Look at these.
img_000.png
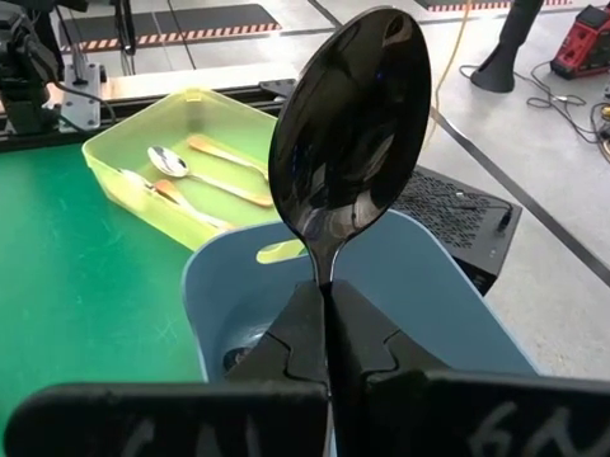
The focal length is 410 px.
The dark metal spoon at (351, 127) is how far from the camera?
0.4 ft
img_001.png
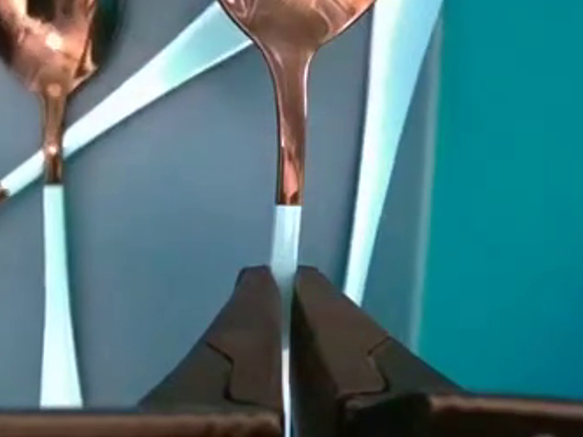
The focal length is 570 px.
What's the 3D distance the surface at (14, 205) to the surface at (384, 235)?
0.3 ft
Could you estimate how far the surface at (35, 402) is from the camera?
0.5 ft
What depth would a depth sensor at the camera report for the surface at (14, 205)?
0.4 ft
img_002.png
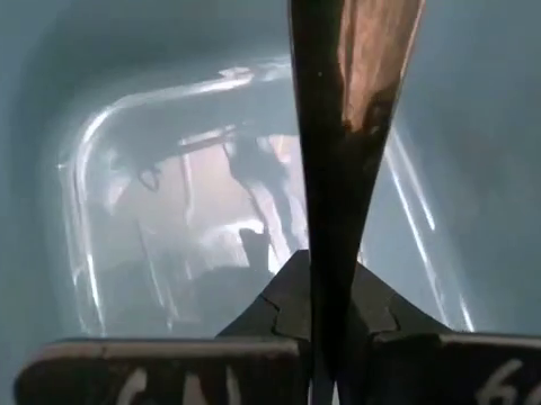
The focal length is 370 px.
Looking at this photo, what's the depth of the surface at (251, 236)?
0.5 ft
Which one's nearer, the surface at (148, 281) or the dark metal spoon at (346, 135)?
The dark metal spoon at (346, 135)
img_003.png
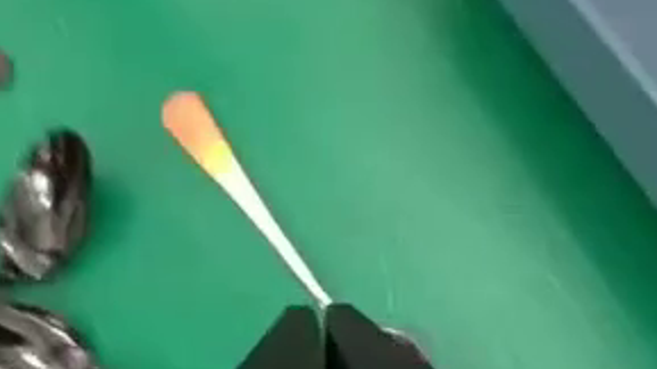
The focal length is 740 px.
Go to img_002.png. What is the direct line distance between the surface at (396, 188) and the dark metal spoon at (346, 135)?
0.4 ft
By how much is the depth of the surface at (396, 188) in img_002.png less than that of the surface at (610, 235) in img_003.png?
0.3 ft
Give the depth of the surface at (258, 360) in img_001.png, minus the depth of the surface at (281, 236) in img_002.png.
-0.3 ft
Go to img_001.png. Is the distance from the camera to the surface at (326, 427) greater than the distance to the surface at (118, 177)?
No
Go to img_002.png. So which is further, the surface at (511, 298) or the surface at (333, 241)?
The surface at (511, 298)
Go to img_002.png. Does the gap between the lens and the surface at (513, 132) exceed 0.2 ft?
Yes
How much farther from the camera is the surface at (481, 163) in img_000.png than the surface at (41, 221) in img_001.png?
6.3 ft
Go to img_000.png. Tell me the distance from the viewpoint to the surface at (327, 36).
9.4 ft
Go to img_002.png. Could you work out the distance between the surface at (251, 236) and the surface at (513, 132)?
0.3 ft
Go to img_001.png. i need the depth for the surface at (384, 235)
0.5 ft
